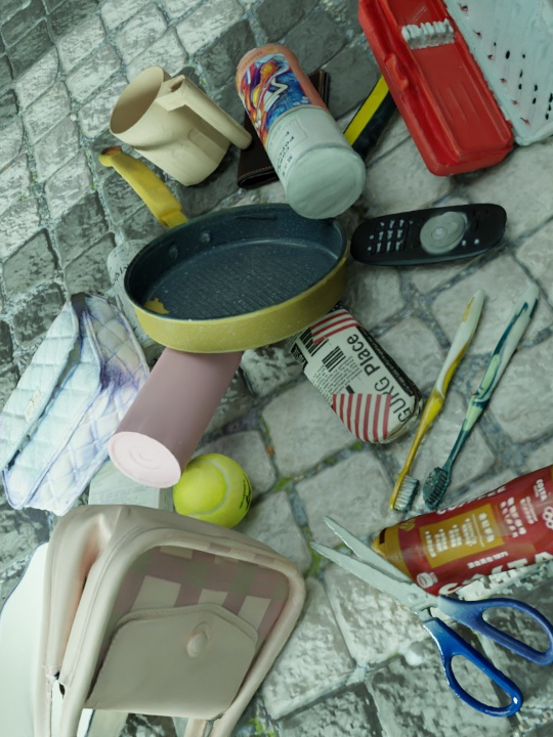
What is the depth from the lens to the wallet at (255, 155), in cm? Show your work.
Edges: (319, 68), (240, 188)
Actual size across the line of sight ≈ 14.8 cm
Size in pixels = √((319 − 240)² + (188 − 68)²) = 144 px
Focal length ≈ 940 px
Distance from the camera = focal length × actual size ÷ size in pixels = 940 × 14.8 ÷ 144 = 96.6 cm
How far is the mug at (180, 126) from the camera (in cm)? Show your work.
Edges: (138, 73), (243, 148)
Actual size across the line of sight ≈ 13.4 cm
Size in pixels = √((243 − 138)² + (148 − 73)²) = 129 px
Distance from the camera = focal length × actual size ÷ size in pixels = 940 × 13.4 ÷ 129 = 97.6 cm
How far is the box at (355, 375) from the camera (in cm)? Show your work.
Edges: (311, 325), (405, 433)
Actual size across the line of sight ≈ 11.8 cm
Size in pixels = √((405 − 311)² + (433 − 325)²) = 143 px
Distance from the camera = focal length × actual size ÷ size in pixels = 940 × 11.8 ÷ 143 = 77.6 cm
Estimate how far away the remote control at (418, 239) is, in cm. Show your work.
Edges: (350, 248), (505, 225)
Actual size across the line of sight ≈ 13.3 cm
Size in pixels = √((505 − 350)² + (248 − 225)²) = 157 px
Distance from the camera = focal length × actual size ÷ size in pixels = 940 × 13.3 ÷ 157 = 79.6 cm
